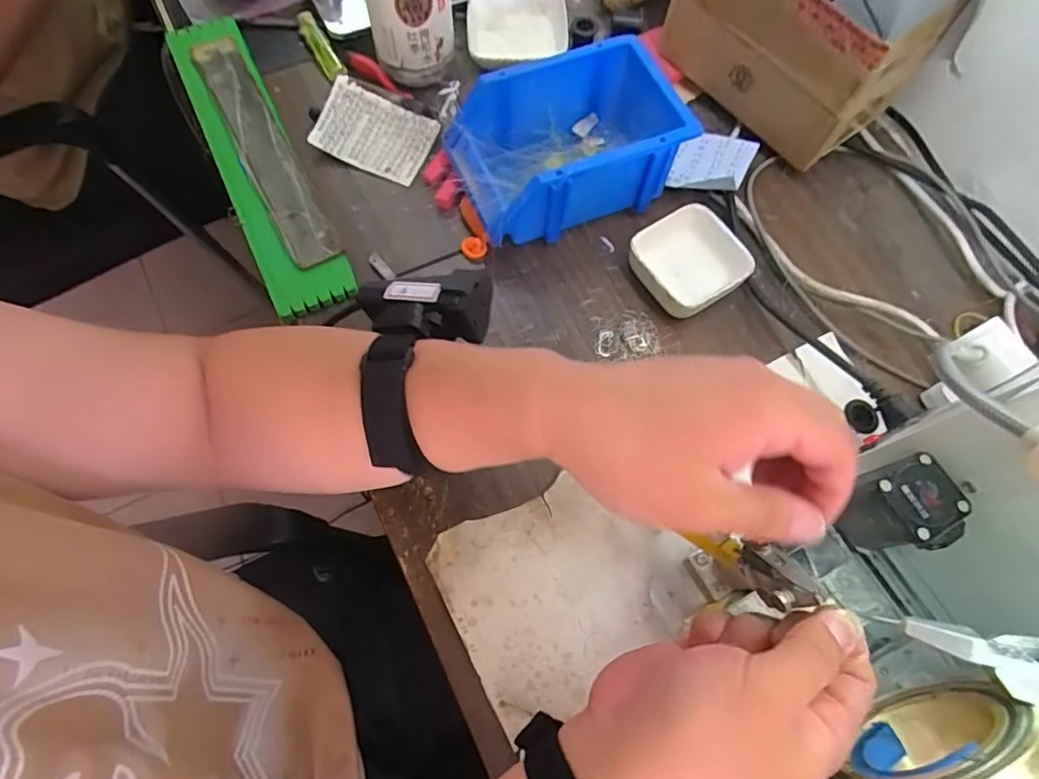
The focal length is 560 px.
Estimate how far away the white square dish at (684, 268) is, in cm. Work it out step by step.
Endpoints: (646, 291), (732, 231)
Physical size ≈ 8.8 cm
Apparent size = sqrt((732 - 646)^2 + (291 - 231)^2) = 105 px
Distance from the camera = focal length * physical size / apparent size = 560 * 8.8 / 105 = 46.9 cm
